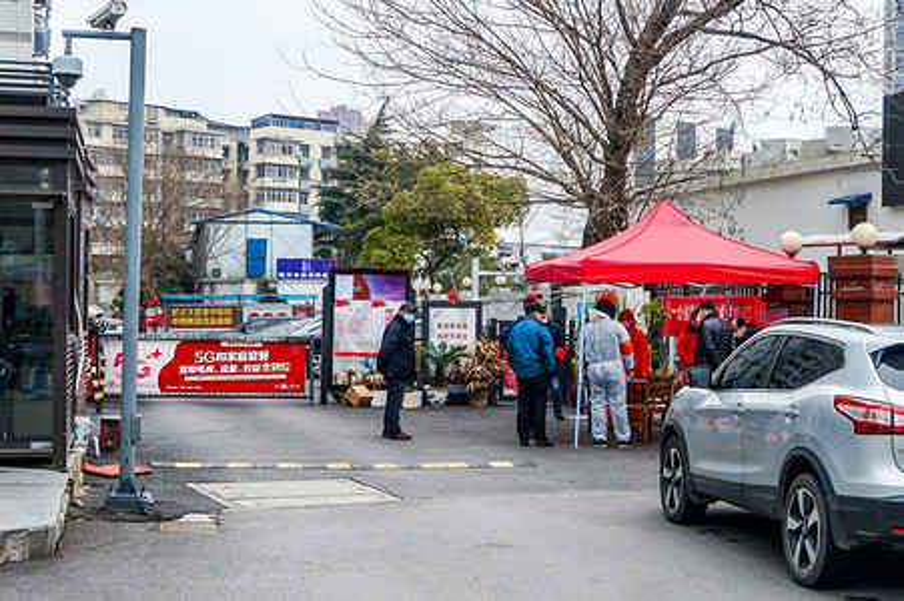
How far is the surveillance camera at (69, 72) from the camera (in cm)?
964.1
